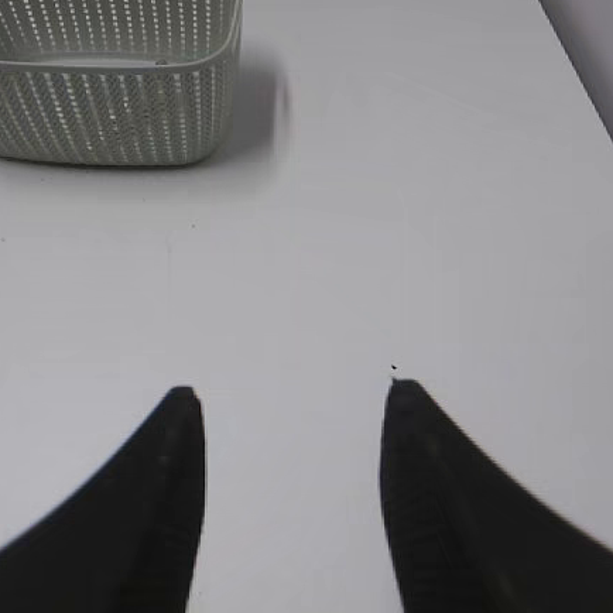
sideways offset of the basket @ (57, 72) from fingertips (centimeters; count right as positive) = -14
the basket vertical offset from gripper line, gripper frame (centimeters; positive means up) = 2
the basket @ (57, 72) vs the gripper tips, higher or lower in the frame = higher
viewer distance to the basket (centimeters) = 41
